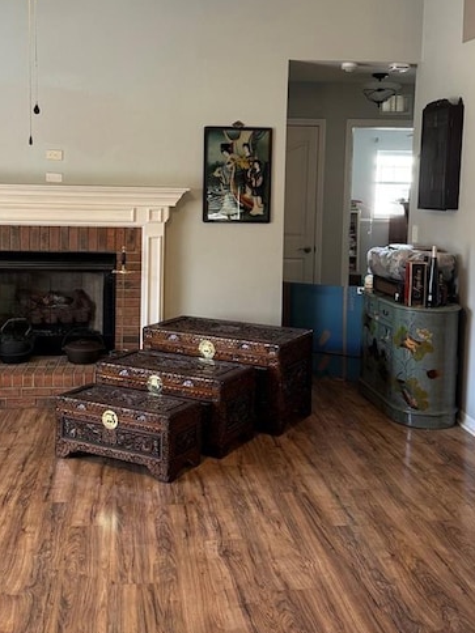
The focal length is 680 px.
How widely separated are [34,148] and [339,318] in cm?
265

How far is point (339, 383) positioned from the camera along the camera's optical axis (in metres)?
5.42

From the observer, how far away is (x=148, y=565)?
2.70m

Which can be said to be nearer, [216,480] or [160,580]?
[160,580]

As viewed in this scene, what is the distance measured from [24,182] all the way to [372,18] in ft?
9.23

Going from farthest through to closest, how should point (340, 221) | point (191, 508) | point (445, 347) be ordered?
1. point (340, 221)
2. point (445, 347)
3. point (191, 508)

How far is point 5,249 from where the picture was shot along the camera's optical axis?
4663 mm

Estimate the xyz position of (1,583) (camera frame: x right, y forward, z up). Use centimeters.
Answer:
(-86, 253, -96)

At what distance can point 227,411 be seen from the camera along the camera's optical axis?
3784 millimetres

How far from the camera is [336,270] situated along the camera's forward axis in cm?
696

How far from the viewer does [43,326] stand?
5.02 m

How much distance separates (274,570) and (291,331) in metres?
1.97

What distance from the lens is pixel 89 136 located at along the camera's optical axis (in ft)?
15.5

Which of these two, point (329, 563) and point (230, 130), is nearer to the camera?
point (329, 563)

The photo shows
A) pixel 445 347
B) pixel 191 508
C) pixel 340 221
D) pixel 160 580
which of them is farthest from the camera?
pixel 340 221

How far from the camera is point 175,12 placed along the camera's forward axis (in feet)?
15.4

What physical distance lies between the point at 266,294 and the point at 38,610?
3.12 meters

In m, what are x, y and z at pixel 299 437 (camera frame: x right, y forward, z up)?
(0.36, 4.20, -0.71)

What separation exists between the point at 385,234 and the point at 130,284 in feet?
12.2

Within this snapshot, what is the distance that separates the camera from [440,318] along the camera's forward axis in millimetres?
4294

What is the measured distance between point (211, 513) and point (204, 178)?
102 inches

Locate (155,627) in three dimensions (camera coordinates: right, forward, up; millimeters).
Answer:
(-277, 2352, -1020)

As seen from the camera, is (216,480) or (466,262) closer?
(216,480)
